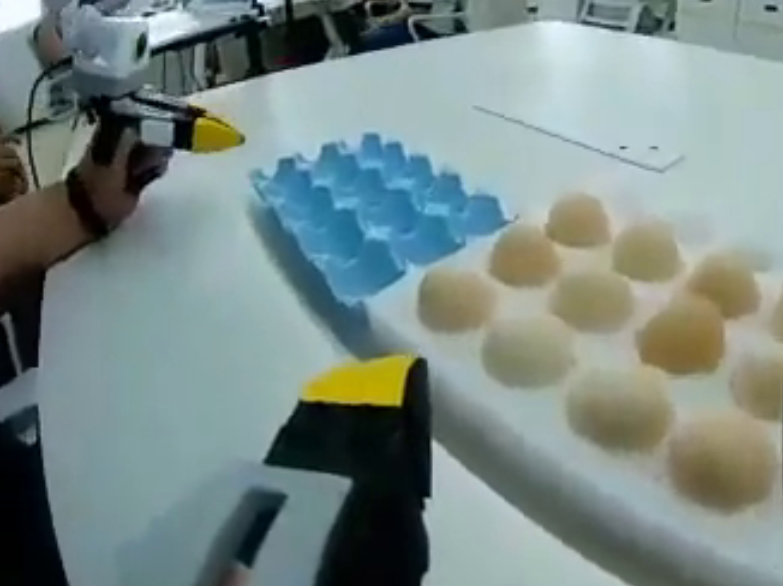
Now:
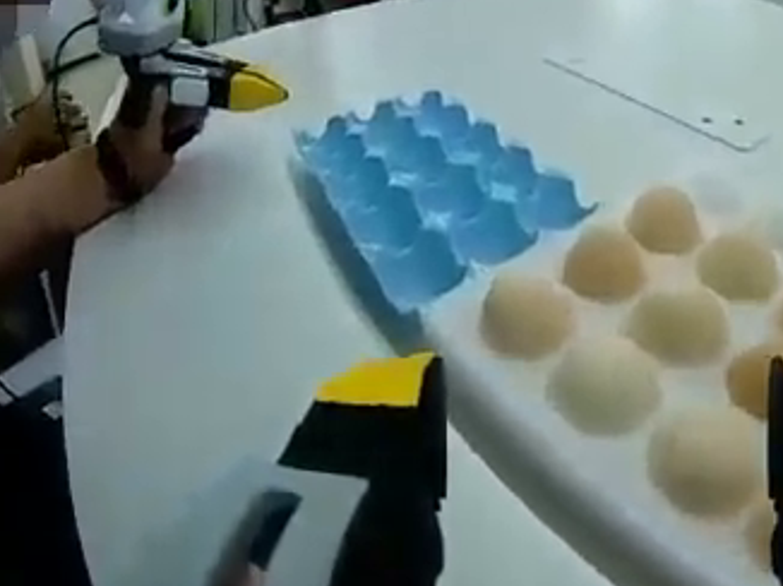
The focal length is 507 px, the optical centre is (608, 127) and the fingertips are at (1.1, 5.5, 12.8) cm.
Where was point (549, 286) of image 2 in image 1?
[475, 276]
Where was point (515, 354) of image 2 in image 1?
[446, 329]
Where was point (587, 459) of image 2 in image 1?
[509, 407]
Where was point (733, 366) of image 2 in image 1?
[642, 331]
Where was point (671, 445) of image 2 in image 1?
[588, 394]
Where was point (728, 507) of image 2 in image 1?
[644, 443]
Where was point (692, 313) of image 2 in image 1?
[604, 291]
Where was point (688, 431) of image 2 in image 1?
[603, 382]
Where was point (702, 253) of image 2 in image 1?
[613, 245]
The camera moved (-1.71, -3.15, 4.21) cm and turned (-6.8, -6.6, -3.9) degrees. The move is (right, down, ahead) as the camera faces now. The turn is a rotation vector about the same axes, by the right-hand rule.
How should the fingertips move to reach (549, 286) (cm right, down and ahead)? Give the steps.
In image 1: (475, 276)
Lens distortion: small
Corrected for the turn = (475, 276) rotated by (6.8, 6.6, 3.9) degrees = (531, 203)
Disparity in y = 203 − 286 = -83 px
Pixels from centre = 203 − 127 = 76 px
Depth = (focal length × move down − pixels from centre × move ahead) / disparity = (507 × (-3.15) − 76 × 4.21) / (-83) = (-1597.05 − 319.96) / (-83) = -1917.01 / (-83) = 23.1 cm
Right of the camera ≈ -2.8 cm
Down from the camera ≈ 7.5 cm
From the fingertips = (right, down, depth) − fingertips = (-2.8, 7.5, 23.1) − (1.1, 5.5, 12.8) = (-3.9, 2.0, 10.3) cm
If I closed now, would that point be between the fingertips? no
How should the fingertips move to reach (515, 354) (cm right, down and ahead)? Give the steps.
In image 1: (446, 329)
Lens distortion: large, but it mostly cancels out here
Corrected for the turn = (446, 329) rotated by (6.8, 6.6, 3.9) degrees = (503, 249)
Disparity in y = 249 − 354 = -105 px
Pixels from centre = 249 − 127 = 122 px
Depth = (focal length × move down − pixels from centre × move ahead) / disparity = (507 × (-3.15) − 122 × 4.21) / (-105) = (-1597.05 − 513.62) / (-105) = -2110.67 / (-105) = 20.1 cm
Right of the camera ≈ -4.0 cm
Down from the camera ≈ 9.8 cm
From the fingertips = (right, down, depth) − fingertips = (-4.0, 9.8, 20.1) − (1.1, 5.5, 12.8) = (-5.1, 4.3, 7.3) cm
If I closed now, would that point be between the fingertips? no
